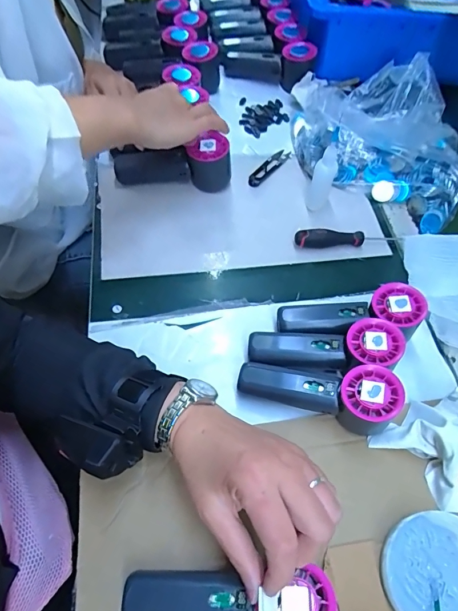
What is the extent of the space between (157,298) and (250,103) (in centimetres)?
43.1

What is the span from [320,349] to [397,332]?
7.8 centimetres

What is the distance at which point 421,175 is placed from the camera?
577 millimetres

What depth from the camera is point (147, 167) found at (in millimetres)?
565

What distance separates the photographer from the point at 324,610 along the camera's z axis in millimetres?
233

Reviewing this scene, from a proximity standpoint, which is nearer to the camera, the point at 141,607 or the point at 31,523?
the point at 141,607

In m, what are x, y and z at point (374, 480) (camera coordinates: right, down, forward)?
(0.141, 0.171, 0.333)

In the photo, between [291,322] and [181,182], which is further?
[181,182]

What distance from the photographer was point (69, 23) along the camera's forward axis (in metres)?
0.611

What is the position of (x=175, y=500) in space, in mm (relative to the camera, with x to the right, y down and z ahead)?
(-49, 180, 321)

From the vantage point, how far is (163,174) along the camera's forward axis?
1.854 ft

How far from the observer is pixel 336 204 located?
55.9 cm

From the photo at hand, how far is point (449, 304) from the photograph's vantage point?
0.442 meters

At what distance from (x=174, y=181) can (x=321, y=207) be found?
20.9 cm

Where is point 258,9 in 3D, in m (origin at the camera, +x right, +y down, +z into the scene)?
(0.061, -0.548, 0.820)

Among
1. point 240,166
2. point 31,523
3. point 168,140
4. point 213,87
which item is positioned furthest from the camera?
point 213,87

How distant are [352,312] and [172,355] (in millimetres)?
205

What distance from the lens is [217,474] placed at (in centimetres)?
23.3

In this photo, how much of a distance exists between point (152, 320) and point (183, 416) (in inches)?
6.99

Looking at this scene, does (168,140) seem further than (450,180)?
No

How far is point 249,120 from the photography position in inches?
26.86

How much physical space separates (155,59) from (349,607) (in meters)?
0.808

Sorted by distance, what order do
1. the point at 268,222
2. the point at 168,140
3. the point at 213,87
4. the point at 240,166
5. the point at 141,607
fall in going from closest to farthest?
the point at 141,607 → the point at 168,140 → the point at 268,222 → the point at 240,166 → the point at 213,87
